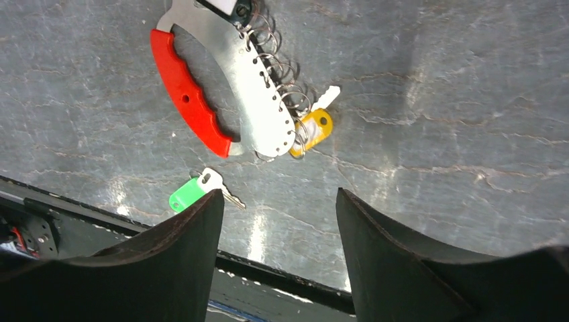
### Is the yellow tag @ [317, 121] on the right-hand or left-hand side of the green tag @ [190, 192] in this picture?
right

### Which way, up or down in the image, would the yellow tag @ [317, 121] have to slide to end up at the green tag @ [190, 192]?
down

